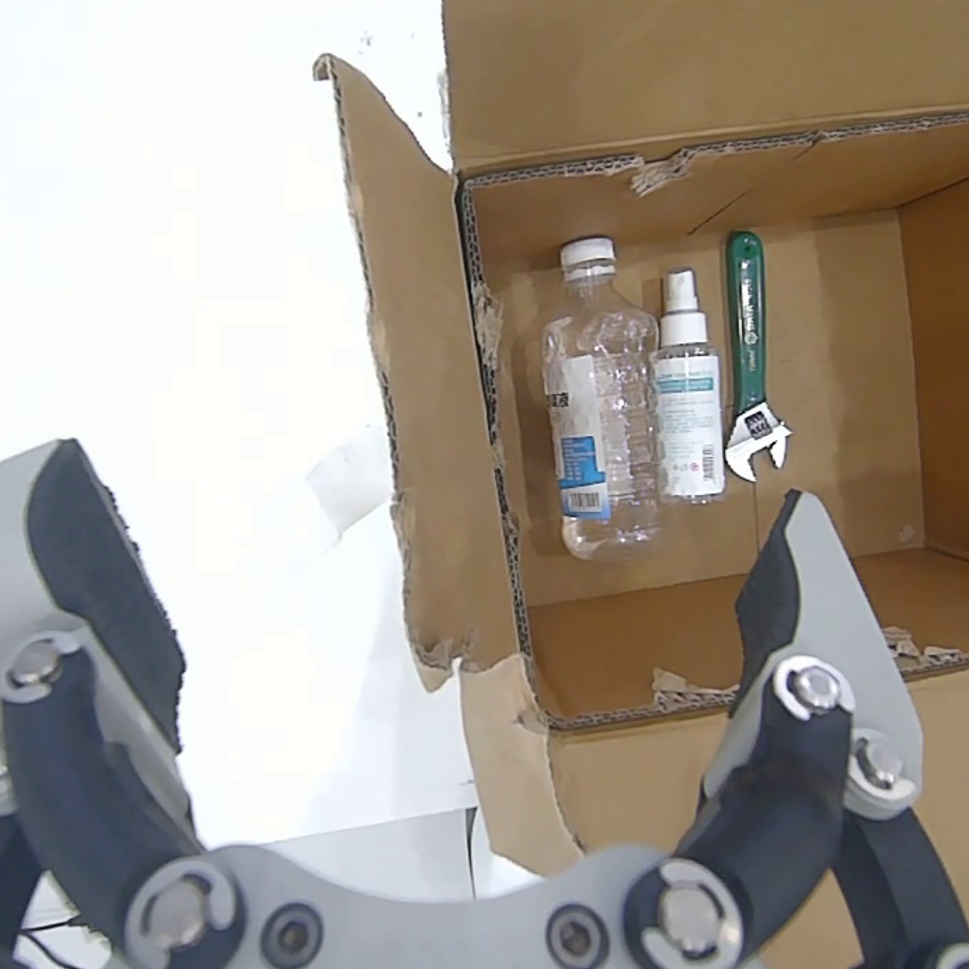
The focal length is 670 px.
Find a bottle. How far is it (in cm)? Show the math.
Pixel: (599, 348)
Edge pixels: (547, 398), (653, 397)
Span in pixels = √((653 − 547)² + (398 − 397)²) = 106 px
True span ≈ 6.2 cm
Depth = focal length × true span / span in pixels = 670 × 6.2 / 106 = 39.2 cm
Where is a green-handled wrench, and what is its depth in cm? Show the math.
Pixel: (755, 425)
Edge pixels: (758, 237), (758, 450)
Span in pixels = 450 − 237 = 213 px
True span ≈ 13.5 cm
Depth = focal length × true span / span in pixels = 670 × 13.5 / 213 = 42.5 cm
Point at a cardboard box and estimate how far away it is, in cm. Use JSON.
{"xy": [874, 13], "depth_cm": 21.9}
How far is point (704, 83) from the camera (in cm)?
24.2
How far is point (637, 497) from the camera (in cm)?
39.0
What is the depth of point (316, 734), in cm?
44.6
